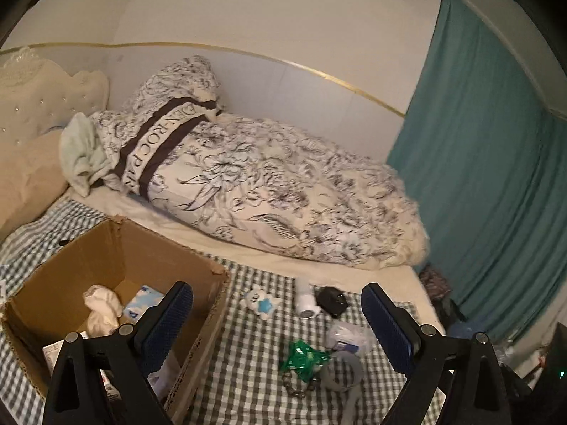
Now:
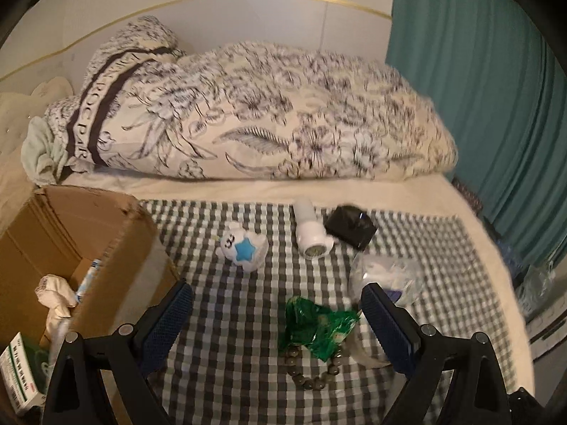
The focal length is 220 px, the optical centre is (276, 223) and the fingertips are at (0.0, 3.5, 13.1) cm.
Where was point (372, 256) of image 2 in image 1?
[343, 323]
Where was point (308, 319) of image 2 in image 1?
[301, 353]
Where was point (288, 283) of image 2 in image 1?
[286, 331]
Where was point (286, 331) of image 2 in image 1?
[285, 359]
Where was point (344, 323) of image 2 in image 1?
[321, 360]
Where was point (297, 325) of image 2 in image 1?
[294, 356]
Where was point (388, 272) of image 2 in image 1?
[351, 334]
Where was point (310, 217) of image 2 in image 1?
[307, 291]
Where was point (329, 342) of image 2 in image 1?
[311, 369]
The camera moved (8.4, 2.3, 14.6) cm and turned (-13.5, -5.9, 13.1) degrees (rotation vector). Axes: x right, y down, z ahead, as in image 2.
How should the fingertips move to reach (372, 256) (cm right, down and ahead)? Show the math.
In image 1: (343, 323)
Lens distortion: too large to triangulate
Depth by eye ≈ 24.9 cm
Right of the camera ≈ 11.8 cm
Down from the camera ≈ 4.0 cm
From the fingertips = (right, down, depth) - fingertips = (11.8, 4.0, 24.9) - (0.0, 3.5, 13.1) = (11.8, 0.5, 11.8) cm
Would the fingertips close on that exact spot? no
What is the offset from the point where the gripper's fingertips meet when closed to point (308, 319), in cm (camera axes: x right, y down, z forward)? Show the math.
In image 1: (301, 353)
Lens distortion: too large to triangulate
Depth by eye ≈ 20.0 cm
Right of the camera ≈ 3.2 cm
Down from the camera ≈ 9.4 cm
From the fingertips = (right, down, depth) - fingertips = (3.2, 9.4, 20.0) - (0.0, 3.5, 13.1) = (3.2, 5.9, 6.9) cm
Would the fingertips close on that exact spot? no
